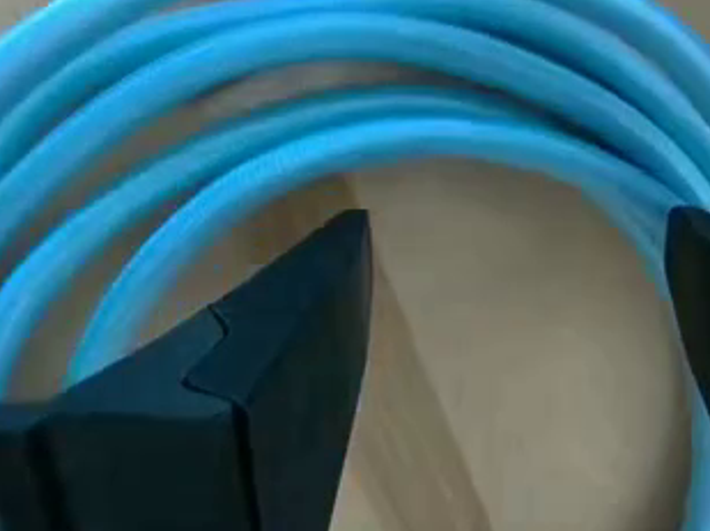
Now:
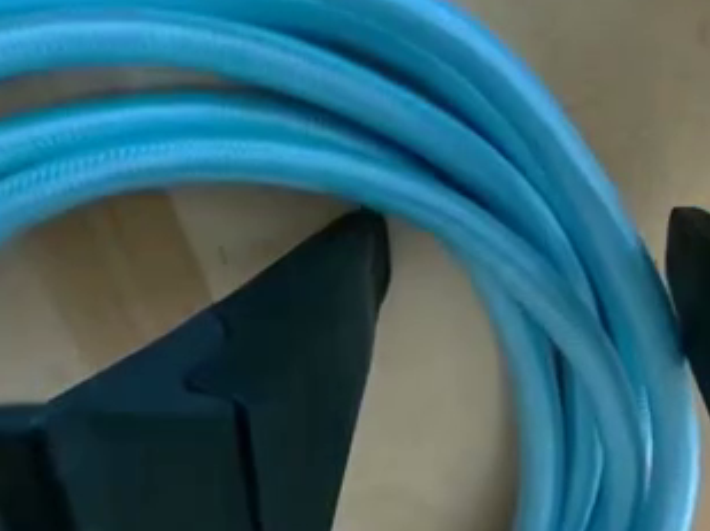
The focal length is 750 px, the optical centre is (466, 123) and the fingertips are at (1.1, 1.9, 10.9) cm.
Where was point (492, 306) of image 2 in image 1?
[657, 280]
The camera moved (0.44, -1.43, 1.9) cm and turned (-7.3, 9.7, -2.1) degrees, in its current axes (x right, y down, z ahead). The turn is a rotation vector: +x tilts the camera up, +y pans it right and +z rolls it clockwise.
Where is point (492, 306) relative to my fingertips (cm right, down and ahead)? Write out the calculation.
Same point in image 1: (657, 280)
Lens distortion: small
Corrected for the turn = (657, 280) rotated by (7.3, -9.7, 2.1) degrees = (520, 184)
Shift in y = 184 - 306 = -122 px
Pixels from centre = 184 - 123 = 61 px
Depth = (focal length × move down - pixels from centre × move ahead) / shift = (750 × (-1.43) - 61 × 1.9) / (-122) = (-1072.5 - 115.9) / (-122) = -1188.4 / (-122) = 9.7 cm
Right of the camera = (x - centre x) × depth / focal length = (492 - 466) × 9.7 / 750 = 0.3 cm
Down from the camera = (y - centre y) × depth / focal length = (306 - 123) × 9.7 / 750 = 2.4 cm
Offset = (right, down, depth) - fingertips = (0.3, 2.4, 9.7) - (1.1, 1.9, 10.9) = (-0.8, 0.5, -1.2) cm
Would closing now pinch that exact spot? yes
